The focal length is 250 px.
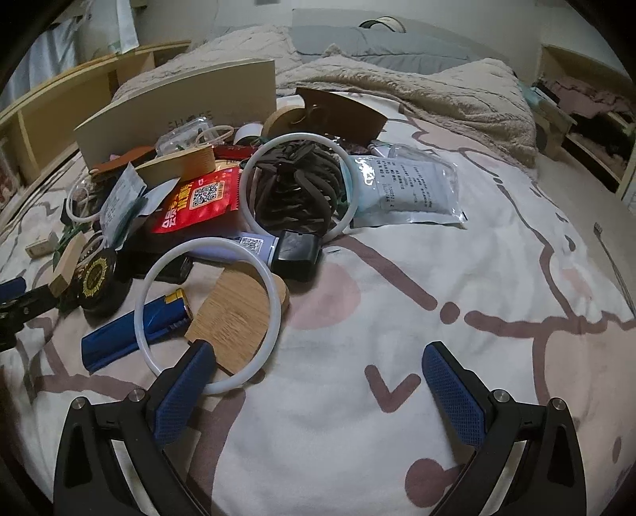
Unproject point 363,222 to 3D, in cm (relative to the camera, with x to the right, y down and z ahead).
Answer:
(3.0, -3.6, 16.9)

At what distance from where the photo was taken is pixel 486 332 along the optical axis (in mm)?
109

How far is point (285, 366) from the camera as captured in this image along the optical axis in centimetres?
10.2

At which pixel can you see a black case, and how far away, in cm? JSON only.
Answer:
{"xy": [298, 254], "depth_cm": 12.7}

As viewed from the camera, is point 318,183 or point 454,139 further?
point 454,139

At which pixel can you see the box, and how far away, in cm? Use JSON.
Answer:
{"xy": [179, 107], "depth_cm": 22.2}

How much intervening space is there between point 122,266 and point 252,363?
119mm

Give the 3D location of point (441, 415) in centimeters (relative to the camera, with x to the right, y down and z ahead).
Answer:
(5.2, 6.2, 8.3)

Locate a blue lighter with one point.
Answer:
(111, 339)

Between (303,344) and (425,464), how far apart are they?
0.078m

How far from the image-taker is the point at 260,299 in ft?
0.397

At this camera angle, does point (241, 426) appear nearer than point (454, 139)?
Yes

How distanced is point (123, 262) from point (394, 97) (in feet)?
1.681

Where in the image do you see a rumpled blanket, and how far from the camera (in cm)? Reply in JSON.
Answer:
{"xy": [417, 91], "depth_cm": 35.5}

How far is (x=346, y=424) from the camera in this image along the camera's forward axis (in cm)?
8.4

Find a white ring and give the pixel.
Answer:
(211, 314)

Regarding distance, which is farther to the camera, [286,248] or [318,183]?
[318,183]

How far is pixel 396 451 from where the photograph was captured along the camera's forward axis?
0.075 m

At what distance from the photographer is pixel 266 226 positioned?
16.1 centimetres

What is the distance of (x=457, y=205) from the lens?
0.179 metres

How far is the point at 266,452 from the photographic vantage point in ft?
0.249

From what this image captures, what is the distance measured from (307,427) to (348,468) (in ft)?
0.079

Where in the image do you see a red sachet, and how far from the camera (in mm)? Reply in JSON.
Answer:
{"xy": [199, 203], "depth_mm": 149}
